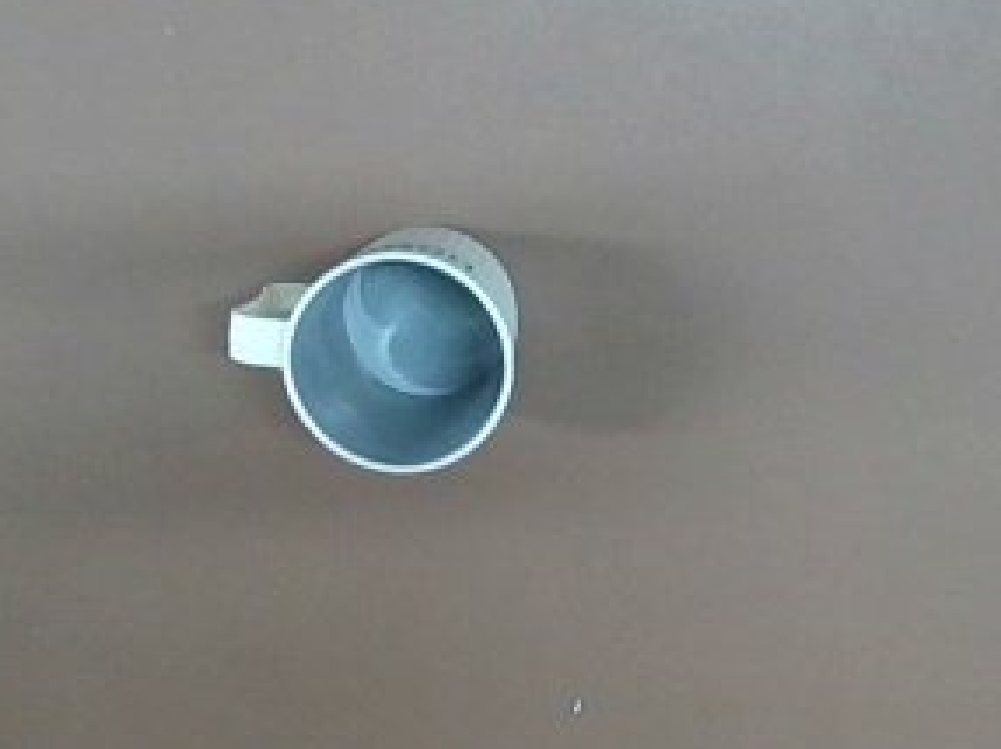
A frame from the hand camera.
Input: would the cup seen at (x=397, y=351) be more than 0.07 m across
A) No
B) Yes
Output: B) Yes
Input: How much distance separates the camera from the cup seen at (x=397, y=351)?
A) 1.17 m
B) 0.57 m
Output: B) 0.57 m
